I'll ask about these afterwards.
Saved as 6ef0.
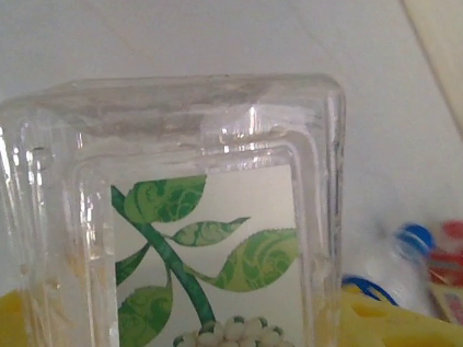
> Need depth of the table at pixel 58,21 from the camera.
253 mm
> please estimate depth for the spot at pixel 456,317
451 mm
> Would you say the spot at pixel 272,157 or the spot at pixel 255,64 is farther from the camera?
the spot at pixel 255,64
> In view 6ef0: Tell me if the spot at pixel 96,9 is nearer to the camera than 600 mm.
yes
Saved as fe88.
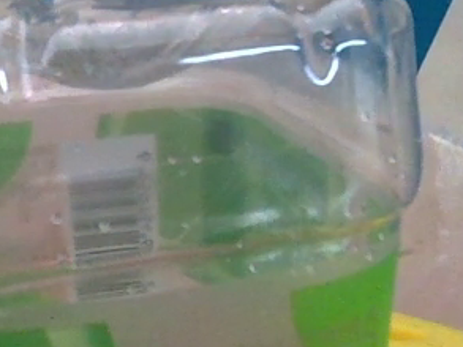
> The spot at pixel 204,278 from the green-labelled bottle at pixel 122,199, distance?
11 mm
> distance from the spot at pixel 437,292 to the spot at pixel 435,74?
315 mm
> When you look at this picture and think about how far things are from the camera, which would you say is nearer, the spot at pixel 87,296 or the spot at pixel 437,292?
the spot at pixel 87,296
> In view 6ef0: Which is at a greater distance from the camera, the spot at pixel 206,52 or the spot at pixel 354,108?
the spot at pixel 354,108
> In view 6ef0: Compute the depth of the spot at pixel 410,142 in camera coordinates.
479 mm
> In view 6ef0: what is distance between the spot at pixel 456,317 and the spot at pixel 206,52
358 mm
